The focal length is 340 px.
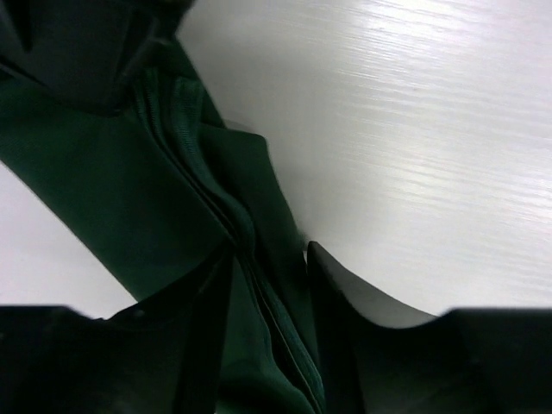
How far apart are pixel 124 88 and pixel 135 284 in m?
0.096

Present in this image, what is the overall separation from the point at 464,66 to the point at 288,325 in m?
0.120

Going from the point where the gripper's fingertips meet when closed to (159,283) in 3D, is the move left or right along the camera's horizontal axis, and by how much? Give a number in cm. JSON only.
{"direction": "left", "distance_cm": 5.0}

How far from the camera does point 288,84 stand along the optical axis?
0.114 meters

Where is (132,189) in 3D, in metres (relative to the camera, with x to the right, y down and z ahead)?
(-0.056, -0.008, 0.130)

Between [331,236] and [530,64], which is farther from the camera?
[331,236]

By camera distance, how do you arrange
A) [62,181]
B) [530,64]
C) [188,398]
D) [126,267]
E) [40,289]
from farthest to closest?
[40,289] → [126,267] → [62,181] → [530,64] → [188,398]

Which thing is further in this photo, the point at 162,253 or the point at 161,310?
the point at 162,253

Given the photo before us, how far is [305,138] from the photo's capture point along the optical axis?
125mm

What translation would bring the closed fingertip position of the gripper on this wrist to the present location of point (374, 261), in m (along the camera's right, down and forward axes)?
(0.048, 0.006, 0.005)

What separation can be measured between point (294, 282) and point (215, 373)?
52mm

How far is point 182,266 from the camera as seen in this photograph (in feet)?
0.482

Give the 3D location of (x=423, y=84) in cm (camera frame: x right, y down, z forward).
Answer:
(4.9, -4.1, 11.2)

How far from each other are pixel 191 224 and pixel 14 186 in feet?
0.269

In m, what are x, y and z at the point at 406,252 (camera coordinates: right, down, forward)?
(0.058, 0.019, 0.150)

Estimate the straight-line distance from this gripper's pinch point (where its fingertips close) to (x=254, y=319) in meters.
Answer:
0.032

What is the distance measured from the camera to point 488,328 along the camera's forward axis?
0.108ft

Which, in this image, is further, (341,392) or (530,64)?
(530,64)

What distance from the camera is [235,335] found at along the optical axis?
159 millimetres

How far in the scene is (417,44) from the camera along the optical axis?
4.14 inches

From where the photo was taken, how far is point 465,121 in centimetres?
11.7

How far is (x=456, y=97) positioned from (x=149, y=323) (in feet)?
0.376

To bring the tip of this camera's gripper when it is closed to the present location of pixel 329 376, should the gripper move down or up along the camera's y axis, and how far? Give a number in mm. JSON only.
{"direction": "down", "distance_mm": 31}

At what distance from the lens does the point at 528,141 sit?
0.120 meters

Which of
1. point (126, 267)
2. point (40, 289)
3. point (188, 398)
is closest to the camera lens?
point (188, 398)

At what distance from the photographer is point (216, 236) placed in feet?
0.446

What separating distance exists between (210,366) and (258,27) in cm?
10.5
